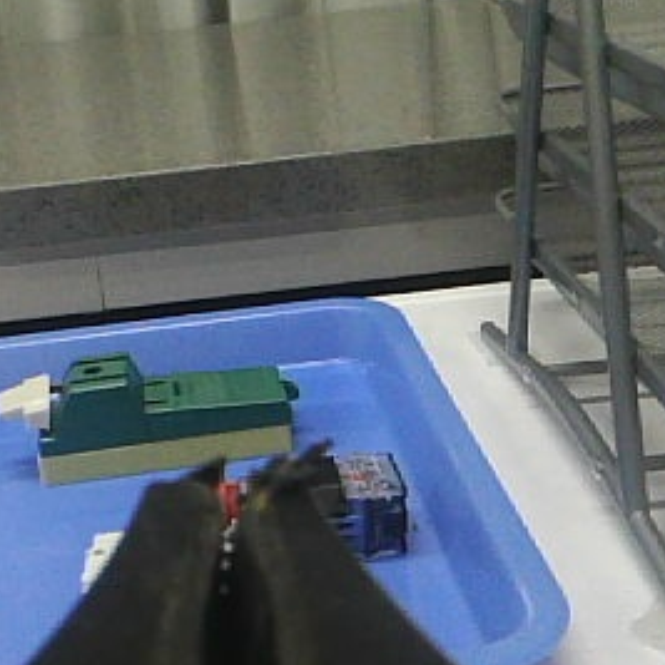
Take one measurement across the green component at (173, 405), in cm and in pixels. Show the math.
Physical span ~ 11.5 cm
Opposite edges: (49, 422), (294, 390)
Apparent span = sqrt((294 - 49)**2 + (422 - 390)**2) = 247 px
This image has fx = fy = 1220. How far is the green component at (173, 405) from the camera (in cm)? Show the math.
Depth = focal length * physical span / apparent span = 1220 * 11.5 / 247 = 56.8 cm
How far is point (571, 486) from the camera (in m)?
0.529
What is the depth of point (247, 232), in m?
0.749
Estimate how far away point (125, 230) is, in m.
0.744
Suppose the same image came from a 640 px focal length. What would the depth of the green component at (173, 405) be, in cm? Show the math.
Depth = focal length * physical span / apparent span = 640 * 11.5 / 247 = 29.8 cm
